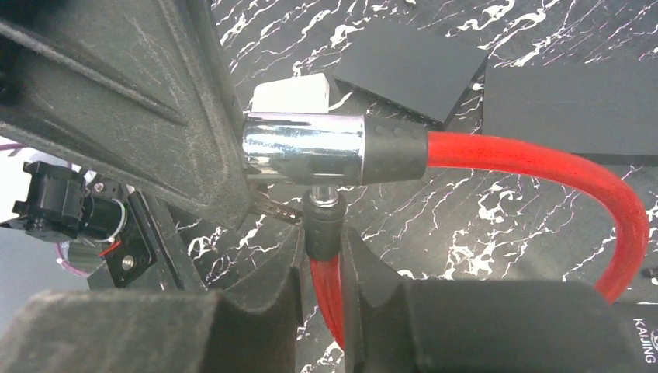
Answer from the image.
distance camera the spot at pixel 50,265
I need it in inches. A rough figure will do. The spot at pixel 50,265 sits about 21in away.
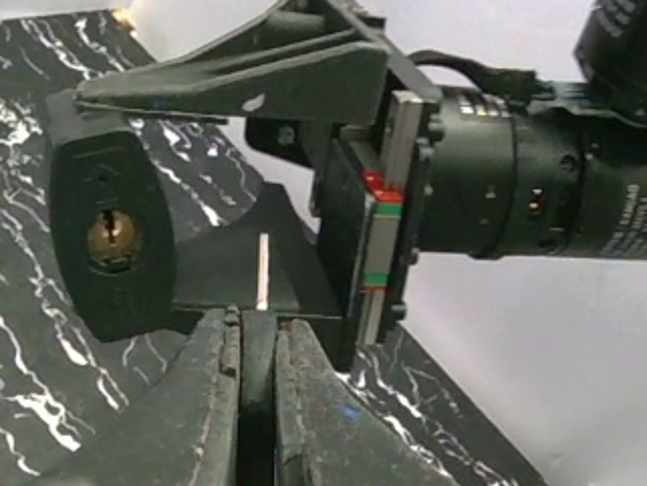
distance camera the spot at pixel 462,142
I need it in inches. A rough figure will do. The spot at pixel 462,142 sits about 11in away.
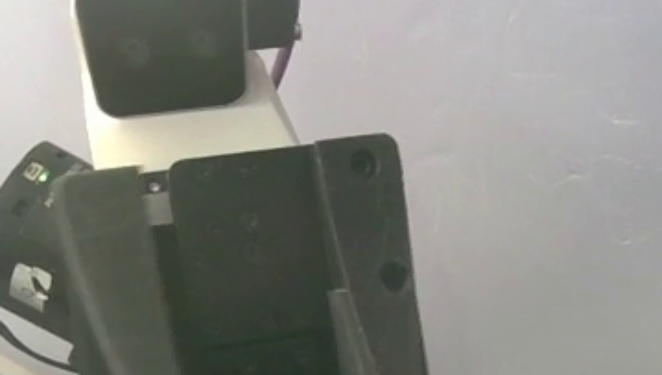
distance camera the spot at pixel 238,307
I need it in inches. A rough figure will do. The spot at pixel 238,307 sits about 8in away.
